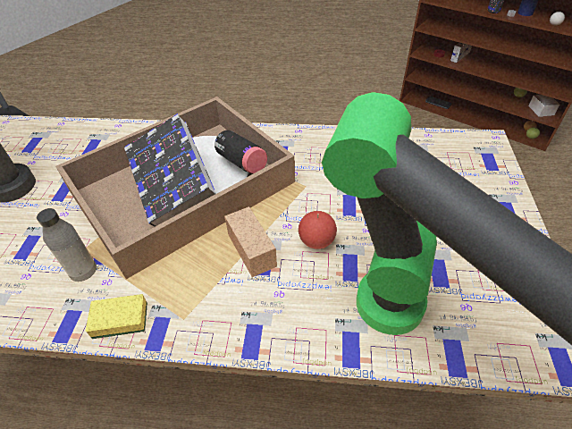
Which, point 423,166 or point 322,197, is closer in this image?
point 423,166

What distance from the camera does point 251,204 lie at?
2.852 feet

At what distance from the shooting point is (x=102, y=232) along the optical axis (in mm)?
738

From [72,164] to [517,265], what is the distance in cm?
83.9

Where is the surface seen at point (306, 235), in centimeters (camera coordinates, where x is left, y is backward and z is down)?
(-3.6, -75.9, 3.8)

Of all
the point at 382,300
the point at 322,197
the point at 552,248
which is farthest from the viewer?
the point at 322,197

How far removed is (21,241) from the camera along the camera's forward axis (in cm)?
82.7

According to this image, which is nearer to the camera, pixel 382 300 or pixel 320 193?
pixel 382 300

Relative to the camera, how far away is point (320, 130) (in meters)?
1.05

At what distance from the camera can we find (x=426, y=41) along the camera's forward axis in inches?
99.64

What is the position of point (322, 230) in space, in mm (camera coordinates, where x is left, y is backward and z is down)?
(-65, -750, 28)

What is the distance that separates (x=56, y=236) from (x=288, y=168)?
0.45 m

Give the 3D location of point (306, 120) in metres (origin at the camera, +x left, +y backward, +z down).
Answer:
(-0.122, -2.549, -0.574)

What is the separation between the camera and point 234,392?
4.789 feet

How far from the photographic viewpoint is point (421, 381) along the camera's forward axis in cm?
62.5

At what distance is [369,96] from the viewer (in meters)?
0.49

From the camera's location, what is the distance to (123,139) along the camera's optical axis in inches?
36.28

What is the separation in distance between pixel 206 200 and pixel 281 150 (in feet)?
0.66

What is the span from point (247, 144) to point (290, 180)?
12.1 centimetres

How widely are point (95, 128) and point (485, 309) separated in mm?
990

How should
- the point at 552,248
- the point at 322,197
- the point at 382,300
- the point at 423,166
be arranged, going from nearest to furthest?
the point at 552,248 → the point at 423,166 → the point at 382,300 → the point at 322,197

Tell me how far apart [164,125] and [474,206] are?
0.67m

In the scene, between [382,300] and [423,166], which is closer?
[423,166]
